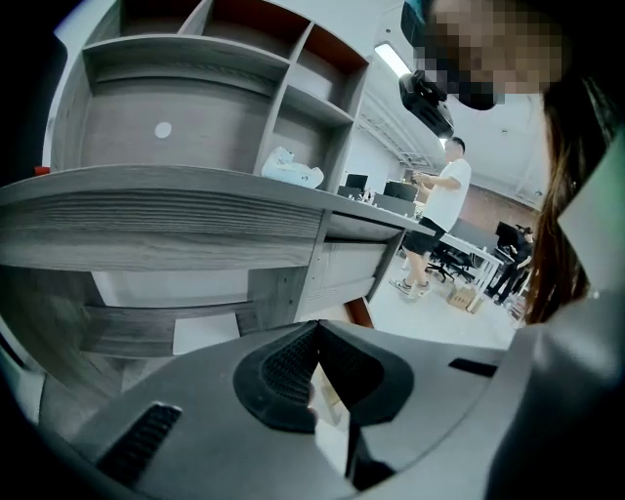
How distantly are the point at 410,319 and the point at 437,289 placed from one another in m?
1.161

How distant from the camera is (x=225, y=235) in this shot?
0.361 ft

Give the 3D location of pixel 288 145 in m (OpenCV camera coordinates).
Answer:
(-0.089, -0.358, 0.445)

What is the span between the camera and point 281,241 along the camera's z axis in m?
0.142

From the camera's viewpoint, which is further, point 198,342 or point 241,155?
point 241,155

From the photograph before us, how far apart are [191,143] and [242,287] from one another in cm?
51.6

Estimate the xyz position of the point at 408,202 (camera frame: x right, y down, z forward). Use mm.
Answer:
(1502, -729, 2062)

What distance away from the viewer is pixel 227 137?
0.340m

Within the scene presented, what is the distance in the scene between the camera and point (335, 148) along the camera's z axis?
0.471 m

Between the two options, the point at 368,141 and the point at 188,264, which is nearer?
the point at 188,264

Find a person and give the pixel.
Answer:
(435, 210)

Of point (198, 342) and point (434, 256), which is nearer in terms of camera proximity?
point (198, 342)

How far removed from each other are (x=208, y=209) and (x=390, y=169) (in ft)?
18.547

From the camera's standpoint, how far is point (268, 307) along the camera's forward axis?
12.51 inches

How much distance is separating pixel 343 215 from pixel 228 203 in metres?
0.123

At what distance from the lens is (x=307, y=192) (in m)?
0.087

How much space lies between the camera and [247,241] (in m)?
0.123

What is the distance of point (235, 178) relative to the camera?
6.3cm
